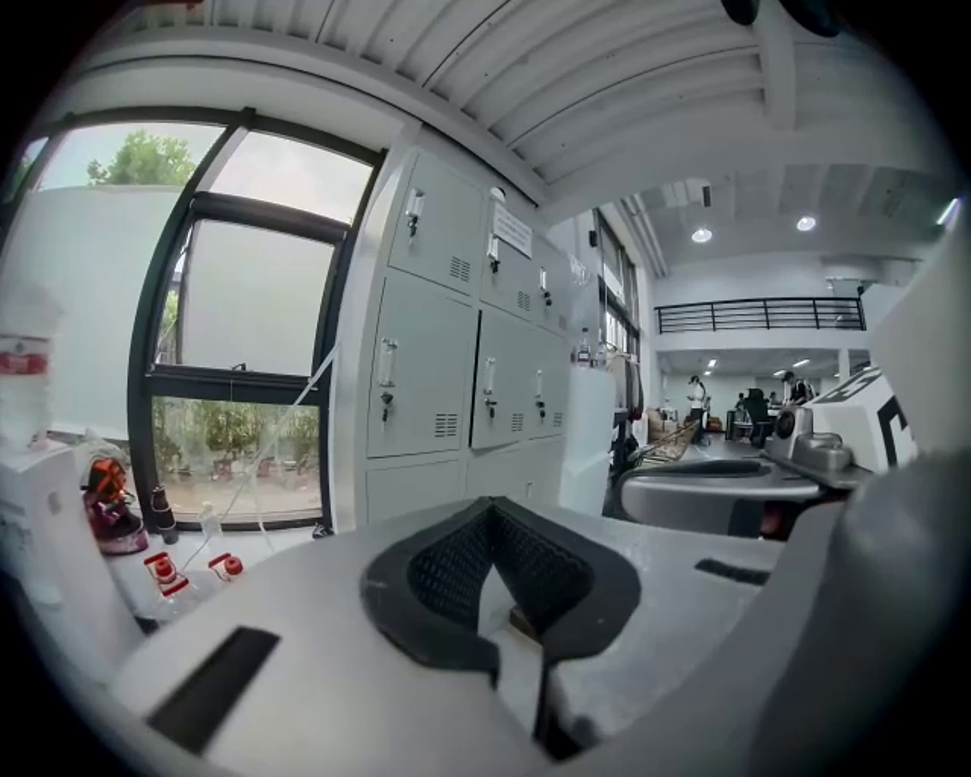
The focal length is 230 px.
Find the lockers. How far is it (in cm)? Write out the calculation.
Pixel: (433, 349)
Edge pixels: (413, 452), (431, 284)
Size in the image = sqrt((431 - 413)^2 + (452 - 284)^2) = 169 px
Actual size ≈ 43.2 cm
Distance = focal length * actual size / size in the image = 230 * 43.2 / 169 = 58.8 cm
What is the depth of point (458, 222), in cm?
60.9
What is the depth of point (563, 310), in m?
1.012
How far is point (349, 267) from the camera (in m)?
0.959
